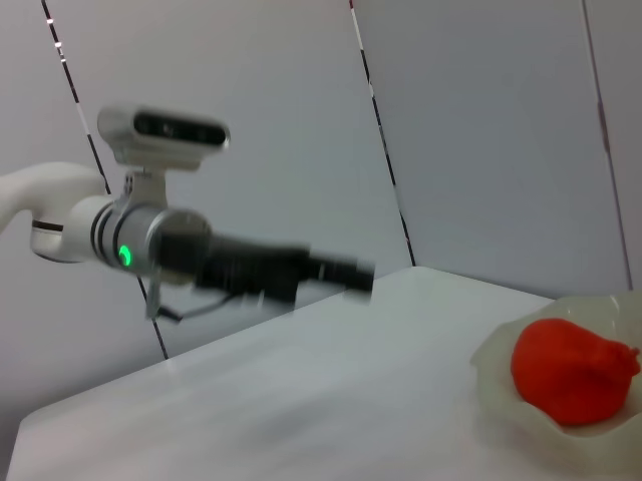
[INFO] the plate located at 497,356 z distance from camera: 48.2 cm
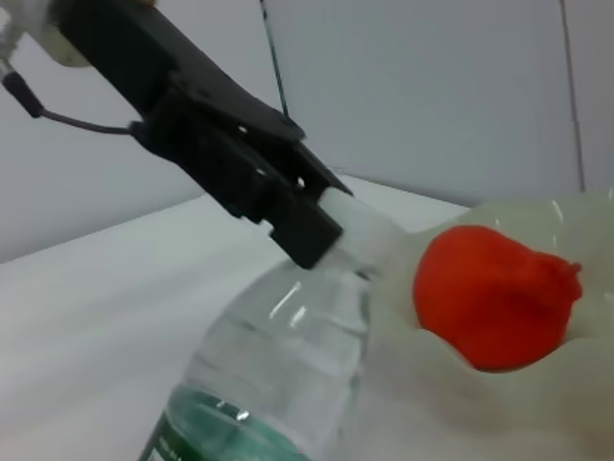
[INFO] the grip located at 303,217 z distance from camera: 32.6 cm
